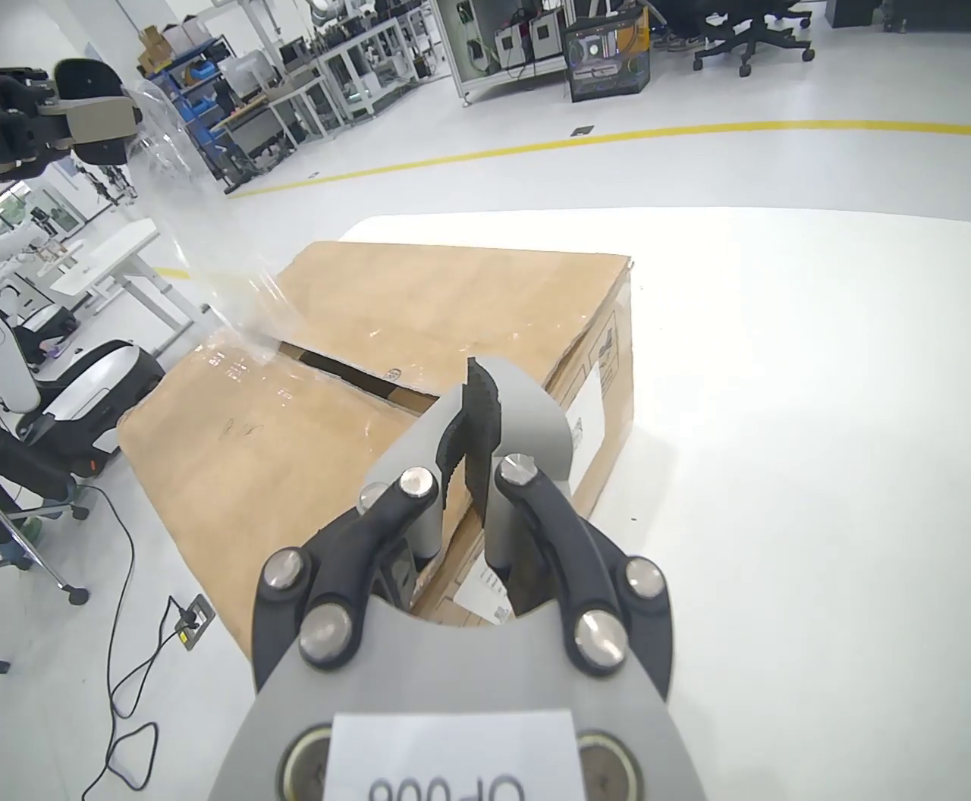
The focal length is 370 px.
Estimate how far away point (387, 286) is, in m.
0.25
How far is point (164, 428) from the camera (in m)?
0.24
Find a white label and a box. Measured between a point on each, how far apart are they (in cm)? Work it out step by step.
White label: pixel (382, 758), depth ~ 4.2 cm
Box: pixel (247, 454), depth ~ 19.8 cm
Gap in the image plane ~ 11.5 cm
Depth gap = 19.8 - 4.2 = 15.6 cm
Straight-line distance = sqrt(gap in the image plane**2 + depth gap**2) = sqrt(11.5**2 + 15.6**2) = 19.4 cm
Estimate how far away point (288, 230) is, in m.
2.79
